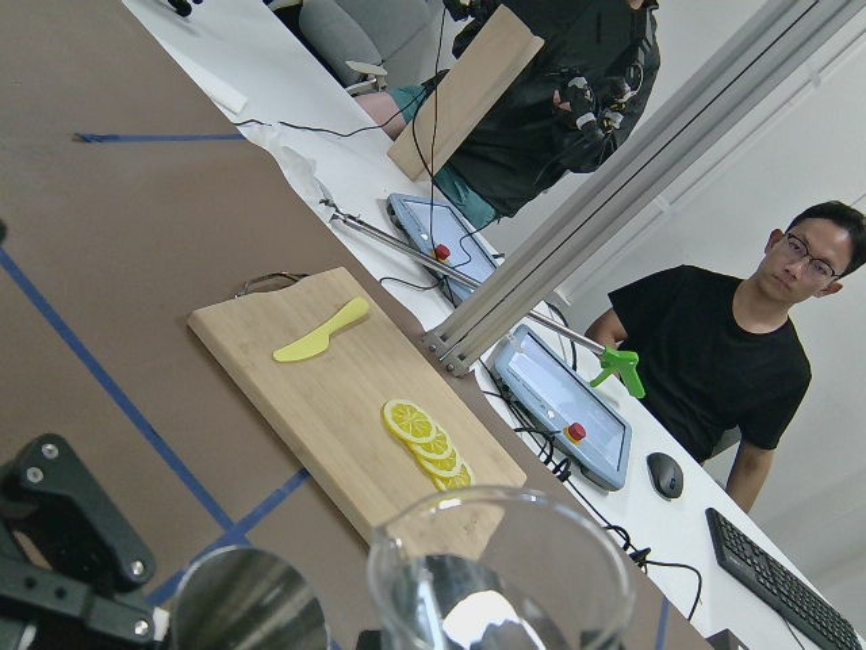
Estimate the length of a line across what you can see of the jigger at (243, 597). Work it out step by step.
Physical size: about 4.4 cm
Edge pixels: (175, 597), (317, 597)
Size in pixels = 317 - 175 = 142 px
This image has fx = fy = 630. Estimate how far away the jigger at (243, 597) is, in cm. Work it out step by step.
Distance = focal length * physical size / size in pixels = 630 * 4.4 / 142 = 19.5 cm
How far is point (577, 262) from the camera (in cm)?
67.6
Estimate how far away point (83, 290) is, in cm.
50.7
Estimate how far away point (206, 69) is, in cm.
112.6
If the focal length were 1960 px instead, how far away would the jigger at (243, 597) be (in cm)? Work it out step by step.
Distance = focal length * physical size / size in pixels = 1960 * 4.4 / 142 = 60.7 cm
